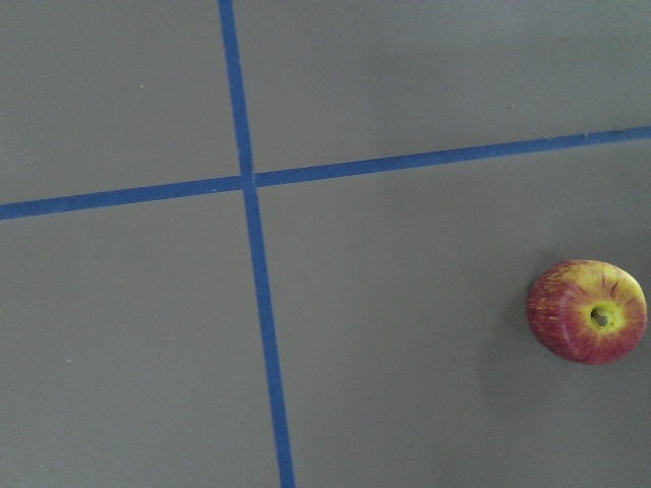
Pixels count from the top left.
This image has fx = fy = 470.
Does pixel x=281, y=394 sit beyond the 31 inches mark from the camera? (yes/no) No
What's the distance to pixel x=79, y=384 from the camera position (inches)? 12.2 inches
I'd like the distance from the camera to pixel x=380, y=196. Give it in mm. 345 millimeters
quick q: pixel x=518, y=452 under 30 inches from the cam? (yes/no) Yes
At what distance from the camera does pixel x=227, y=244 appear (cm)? 32.7 centimeters
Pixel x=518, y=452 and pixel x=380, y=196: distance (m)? 0.219 meters
